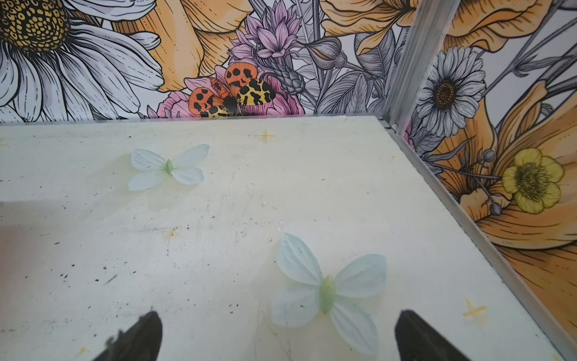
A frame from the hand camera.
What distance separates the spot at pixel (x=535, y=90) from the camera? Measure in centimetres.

26.6

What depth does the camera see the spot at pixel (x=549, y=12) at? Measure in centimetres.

25.1

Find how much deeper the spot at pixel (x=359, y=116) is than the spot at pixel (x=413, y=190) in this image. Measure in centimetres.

10.8

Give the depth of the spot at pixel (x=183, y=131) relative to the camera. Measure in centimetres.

36.0

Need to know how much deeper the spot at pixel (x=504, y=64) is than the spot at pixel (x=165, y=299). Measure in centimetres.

10.0

